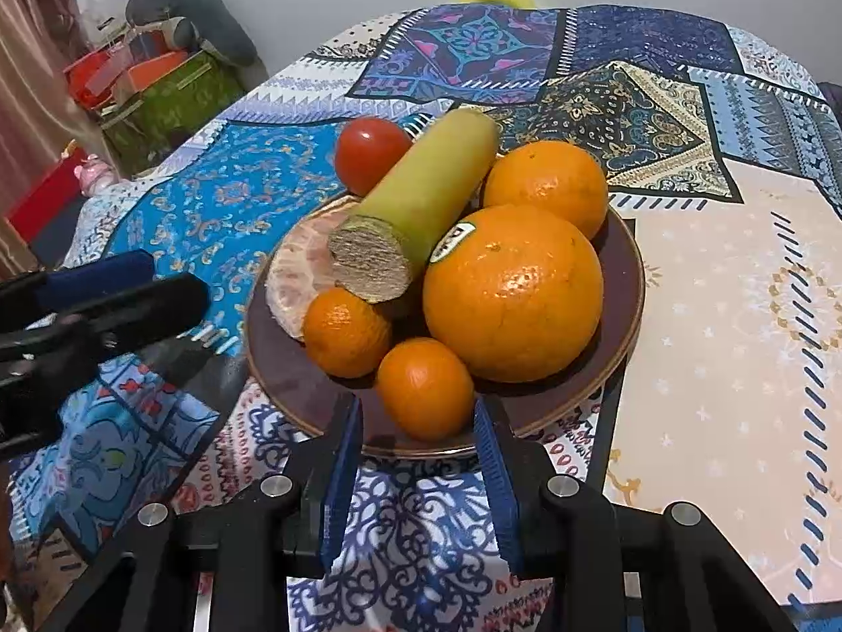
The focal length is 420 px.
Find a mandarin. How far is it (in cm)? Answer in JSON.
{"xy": [346, 328], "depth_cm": 15.8}
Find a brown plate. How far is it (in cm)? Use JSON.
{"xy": [624, 293], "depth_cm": 16.1}
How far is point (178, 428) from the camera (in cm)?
18.6
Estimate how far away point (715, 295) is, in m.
0.163
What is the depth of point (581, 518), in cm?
6.5
